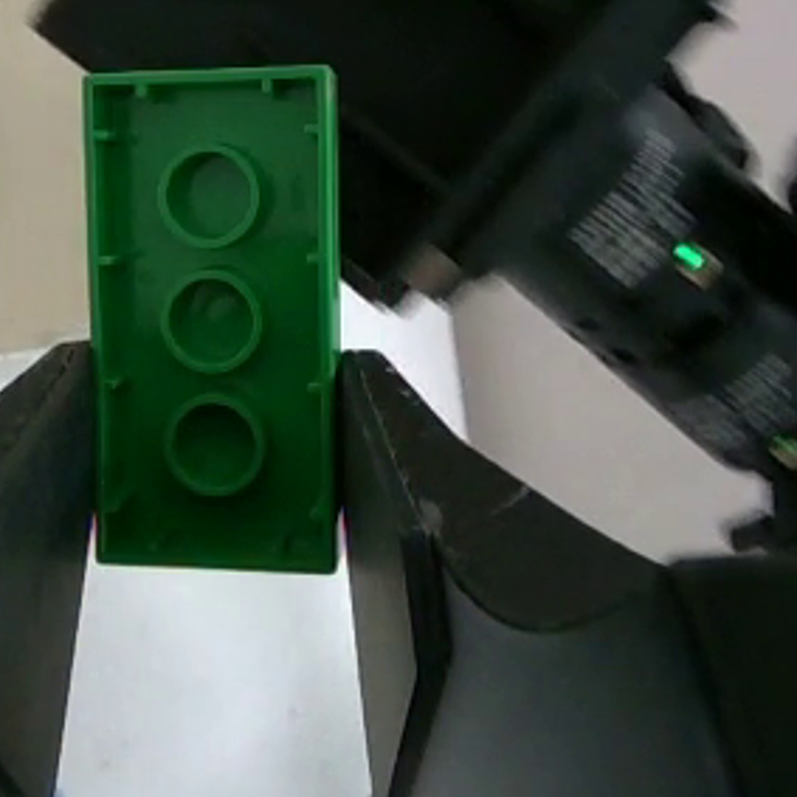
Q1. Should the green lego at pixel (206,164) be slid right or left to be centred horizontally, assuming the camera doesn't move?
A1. Right.

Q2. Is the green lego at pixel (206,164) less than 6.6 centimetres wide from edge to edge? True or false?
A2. True.

